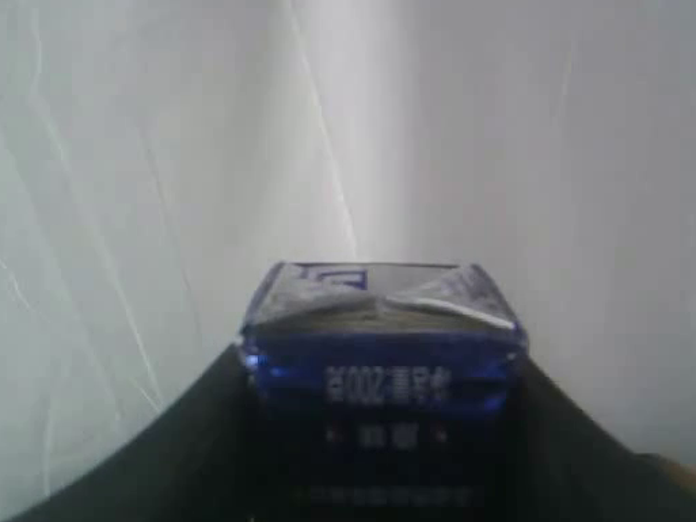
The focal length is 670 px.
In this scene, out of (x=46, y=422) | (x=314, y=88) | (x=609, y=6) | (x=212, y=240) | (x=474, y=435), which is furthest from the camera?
(x=46, y=422)

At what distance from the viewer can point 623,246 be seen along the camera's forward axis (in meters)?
0.50

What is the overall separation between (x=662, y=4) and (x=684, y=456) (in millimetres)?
356

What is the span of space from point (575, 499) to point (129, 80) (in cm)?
52.5

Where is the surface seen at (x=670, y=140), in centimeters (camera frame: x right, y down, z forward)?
(23.1, -8.6, 46.9)

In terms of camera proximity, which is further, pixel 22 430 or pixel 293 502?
pixel 22 430

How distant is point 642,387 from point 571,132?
0.22m

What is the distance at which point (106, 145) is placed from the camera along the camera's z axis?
0.56 meters

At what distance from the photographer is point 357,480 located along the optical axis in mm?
96

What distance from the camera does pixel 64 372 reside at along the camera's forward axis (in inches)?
25.63

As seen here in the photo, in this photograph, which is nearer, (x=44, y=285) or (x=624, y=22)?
(x=624, y=22)

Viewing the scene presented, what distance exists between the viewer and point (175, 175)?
0.56 m

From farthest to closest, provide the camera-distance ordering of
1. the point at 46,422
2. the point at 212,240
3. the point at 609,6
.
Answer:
the point at 46,422 → the point at 212,240 → the point at 609,6

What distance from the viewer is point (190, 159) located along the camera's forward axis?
21.56 inches

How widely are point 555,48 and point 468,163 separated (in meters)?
0.10

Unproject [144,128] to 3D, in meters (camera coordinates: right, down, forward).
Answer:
(-0.164, -0.108, 0.544)

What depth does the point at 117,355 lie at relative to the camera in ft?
2.08

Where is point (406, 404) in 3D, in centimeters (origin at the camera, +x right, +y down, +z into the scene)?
(0.8, 2.0, 9.3)

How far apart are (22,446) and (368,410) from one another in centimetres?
69.7

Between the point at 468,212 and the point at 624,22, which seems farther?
the point at 468,212

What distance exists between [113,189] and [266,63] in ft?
0.57

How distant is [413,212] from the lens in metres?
0.52

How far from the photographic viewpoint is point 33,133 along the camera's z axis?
563 millimetres
